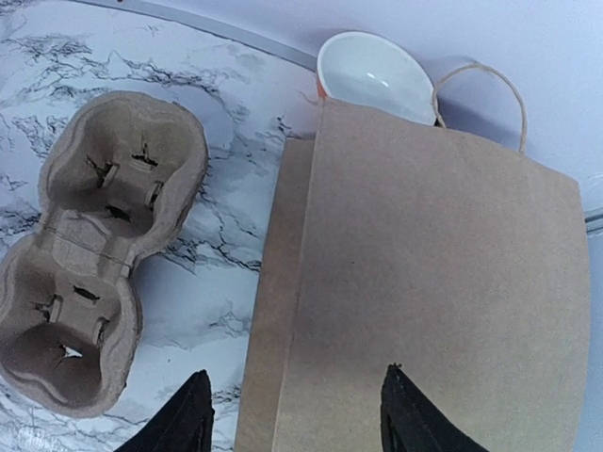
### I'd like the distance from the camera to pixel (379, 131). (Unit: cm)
~19.5 centimeters

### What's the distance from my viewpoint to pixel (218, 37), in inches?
~11.4 inches

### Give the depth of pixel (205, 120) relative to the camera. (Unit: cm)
~26.3 centimeters

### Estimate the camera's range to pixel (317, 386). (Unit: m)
~0.137 meters

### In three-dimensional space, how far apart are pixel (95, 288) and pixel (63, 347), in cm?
~5.8 centimeters

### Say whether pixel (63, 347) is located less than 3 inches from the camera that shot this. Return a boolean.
false

